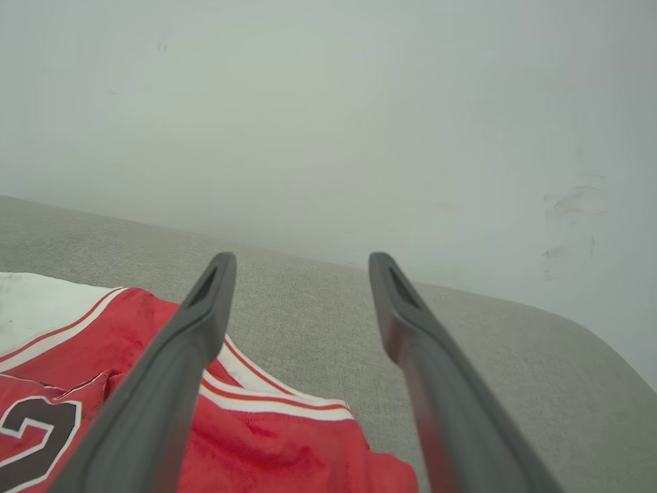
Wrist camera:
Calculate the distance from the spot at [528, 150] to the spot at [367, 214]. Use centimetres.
28.5 centimetres
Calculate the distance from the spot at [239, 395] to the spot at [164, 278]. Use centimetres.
19.6 centimetres
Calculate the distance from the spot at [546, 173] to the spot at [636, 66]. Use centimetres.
19.4 centimetres
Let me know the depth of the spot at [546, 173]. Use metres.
0.596 metres
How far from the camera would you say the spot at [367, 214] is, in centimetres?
64.2 centimetres
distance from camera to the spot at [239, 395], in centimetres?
20.9 centimetres
